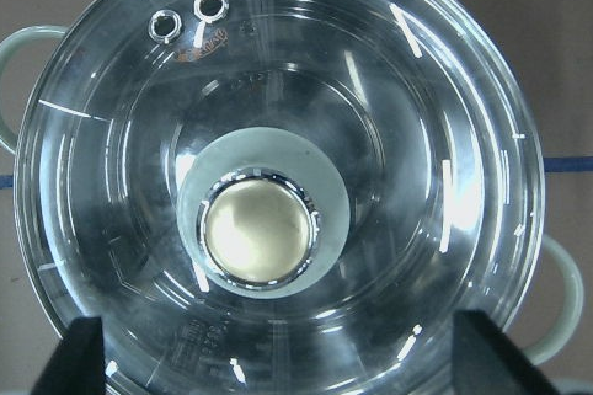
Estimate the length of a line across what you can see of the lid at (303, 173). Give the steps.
Actual span ≈ 24.0 cm
Endpoints: (16, 173), (541, 173)
Span in the image = 541 − 16 = 525 px
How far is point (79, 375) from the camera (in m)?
0.122
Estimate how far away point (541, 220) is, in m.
0.249
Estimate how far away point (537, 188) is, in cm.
24.9
